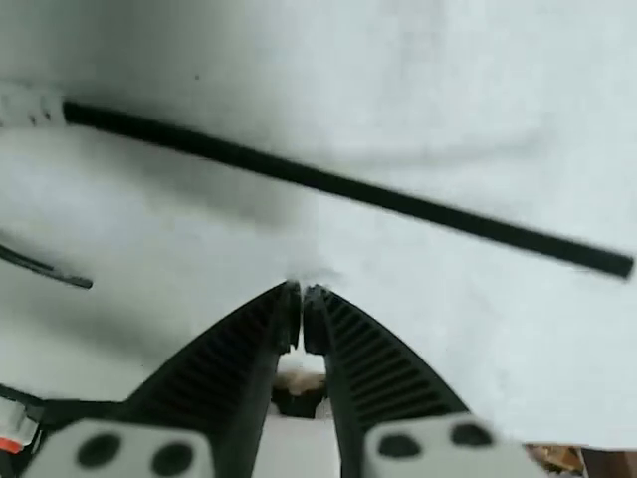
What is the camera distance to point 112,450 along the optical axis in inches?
2.81

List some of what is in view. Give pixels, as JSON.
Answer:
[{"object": "long black cord", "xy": [347, 188]}]

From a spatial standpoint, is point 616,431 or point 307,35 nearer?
point 307,35

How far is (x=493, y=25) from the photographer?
83 millimetres

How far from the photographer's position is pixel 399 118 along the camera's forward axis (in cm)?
10.0

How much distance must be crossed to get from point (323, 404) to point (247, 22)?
0.193m

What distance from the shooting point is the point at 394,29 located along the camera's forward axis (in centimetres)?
8.5

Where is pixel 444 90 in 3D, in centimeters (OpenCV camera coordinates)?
(2.7, -3.0, 9.4)

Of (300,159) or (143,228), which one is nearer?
(300,159)

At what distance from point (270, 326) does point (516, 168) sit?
7.0 cm

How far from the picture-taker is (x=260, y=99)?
9.9 cm

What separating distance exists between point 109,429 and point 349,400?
0.143 feet

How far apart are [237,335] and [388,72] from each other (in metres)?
0.068

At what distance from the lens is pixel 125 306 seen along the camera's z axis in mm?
174

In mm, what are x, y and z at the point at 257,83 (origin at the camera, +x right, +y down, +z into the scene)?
(-12, -32, 96)

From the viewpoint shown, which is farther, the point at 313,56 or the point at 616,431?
the point at 616,431

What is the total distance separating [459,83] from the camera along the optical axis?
93 millimetres

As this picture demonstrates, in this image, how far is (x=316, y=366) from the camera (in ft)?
0.680
